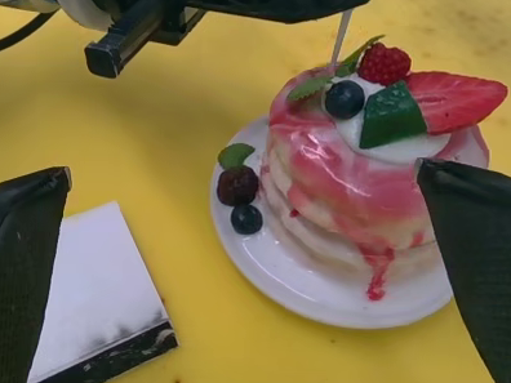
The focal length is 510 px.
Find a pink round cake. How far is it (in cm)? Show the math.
Position in the image: (352, 123)
Edge pixels: (333, 272), (406, 55)
Span in the image = sqrt((406 - 333)**2 + (272 - 55)**2) = 229 px
Physical span ~ 8.9 cm
Distance = focal length * physical span / span in the image = 510 * 8.9 / 229 = 19.8 cm
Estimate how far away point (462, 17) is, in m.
0.350
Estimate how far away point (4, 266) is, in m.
0.070
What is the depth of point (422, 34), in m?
0.338
